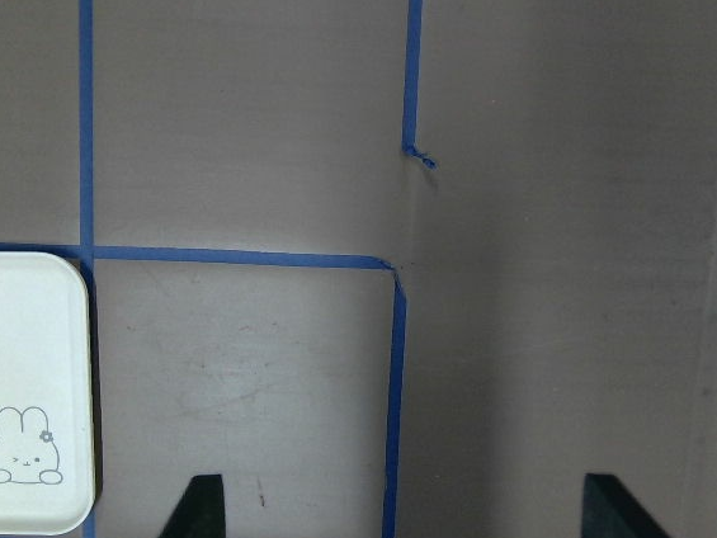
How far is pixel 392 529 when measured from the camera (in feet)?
1.556

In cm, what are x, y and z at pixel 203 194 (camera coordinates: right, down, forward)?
(-11.7, -5.6, 44.8)

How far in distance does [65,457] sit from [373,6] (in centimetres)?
42.0

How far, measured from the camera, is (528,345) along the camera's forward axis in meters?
0.459

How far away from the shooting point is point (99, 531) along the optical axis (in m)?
0.474

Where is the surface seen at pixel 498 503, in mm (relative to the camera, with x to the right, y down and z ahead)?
(113, 189, 472)

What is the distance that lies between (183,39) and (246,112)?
6.9 centimetres

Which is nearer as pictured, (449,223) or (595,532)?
(595,532)

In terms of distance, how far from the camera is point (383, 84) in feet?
1.441

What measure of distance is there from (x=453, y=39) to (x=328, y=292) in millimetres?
210

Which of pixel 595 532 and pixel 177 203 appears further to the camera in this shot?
pixel 177 203

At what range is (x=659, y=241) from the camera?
45.1 centimetres

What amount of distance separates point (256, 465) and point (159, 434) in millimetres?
81

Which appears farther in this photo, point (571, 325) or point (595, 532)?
point (571, 325)

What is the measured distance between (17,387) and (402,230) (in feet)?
1.066

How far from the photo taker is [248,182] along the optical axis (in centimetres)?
44.7

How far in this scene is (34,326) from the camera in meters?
0.456

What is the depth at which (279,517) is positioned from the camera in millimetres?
473

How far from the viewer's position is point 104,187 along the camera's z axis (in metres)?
0.447

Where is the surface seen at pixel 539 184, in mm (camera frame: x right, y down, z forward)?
(138, -64, 447)

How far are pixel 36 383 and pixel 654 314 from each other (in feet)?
1.593
